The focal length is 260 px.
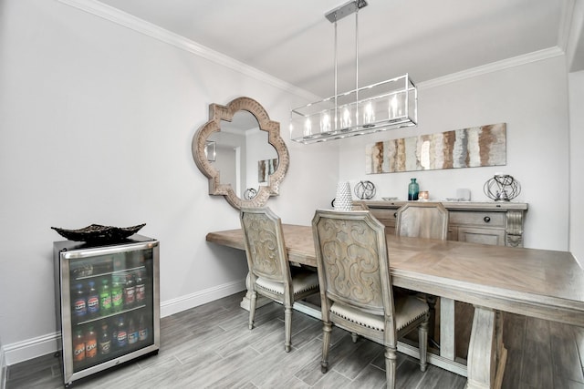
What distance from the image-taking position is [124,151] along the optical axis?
2.20 meters

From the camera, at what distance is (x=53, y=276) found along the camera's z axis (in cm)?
188

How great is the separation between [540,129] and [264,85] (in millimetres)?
3169

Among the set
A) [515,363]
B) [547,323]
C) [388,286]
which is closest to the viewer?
[388,286]

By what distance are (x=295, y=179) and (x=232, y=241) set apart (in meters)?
1.59

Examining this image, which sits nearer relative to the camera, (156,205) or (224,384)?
(224,384)

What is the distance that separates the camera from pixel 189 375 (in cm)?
163

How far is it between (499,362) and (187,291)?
248 cm

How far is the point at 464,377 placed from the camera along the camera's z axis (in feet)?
5.17

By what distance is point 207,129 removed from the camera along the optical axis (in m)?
2.66

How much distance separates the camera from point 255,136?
10.4ft

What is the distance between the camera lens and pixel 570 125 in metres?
2.53

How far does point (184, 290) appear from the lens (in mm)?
2578

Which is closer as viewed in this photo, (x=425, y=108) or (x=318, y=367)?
(x=318, y=367)

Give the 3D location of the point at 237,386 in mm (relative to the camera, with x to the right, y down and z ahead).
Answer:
(-317, 1124, 1538)

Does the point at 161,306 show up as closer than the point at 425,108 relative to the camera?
Yes

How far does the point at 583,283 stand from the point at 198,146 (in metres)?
2.73

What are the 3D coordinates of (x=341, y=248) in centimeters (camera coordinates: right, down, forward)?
(28, 30, 146)

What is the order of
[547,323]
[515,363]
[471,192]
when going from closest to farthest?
[515,363] < [547,323] < [471,192]

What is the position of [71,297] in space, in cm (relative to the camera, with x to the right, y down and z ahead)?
(-129, 60, 154)

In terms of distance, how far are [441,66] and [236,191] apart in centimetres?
287

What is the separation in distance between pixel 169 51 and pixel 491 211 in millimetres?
3645

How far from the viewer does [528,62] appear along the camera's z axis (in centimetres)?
293
